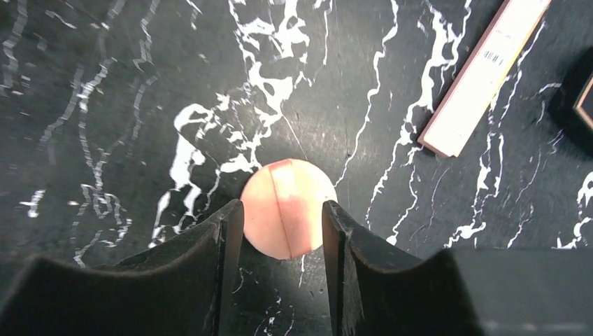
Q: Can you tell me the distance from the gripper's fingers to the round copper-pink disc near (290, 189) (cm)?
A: 3.1cm.
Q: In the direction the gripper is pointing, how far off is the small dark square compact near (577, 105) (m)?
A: Approx. 0.077m.
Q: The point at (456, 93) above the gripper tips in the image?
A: Yes.
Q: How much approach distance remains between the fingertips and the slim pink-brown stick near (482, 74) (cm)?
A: It's 8.4cm.
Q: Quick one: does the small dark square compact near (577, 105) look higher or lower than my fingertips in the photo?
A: The small dark square compact near (577, 105) is higher in the photo.
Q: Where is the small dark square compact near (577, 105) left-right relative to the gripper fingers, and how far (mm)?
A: Close to 196mm right.
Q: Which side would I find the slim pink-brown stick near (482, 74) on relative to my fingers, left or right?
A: right
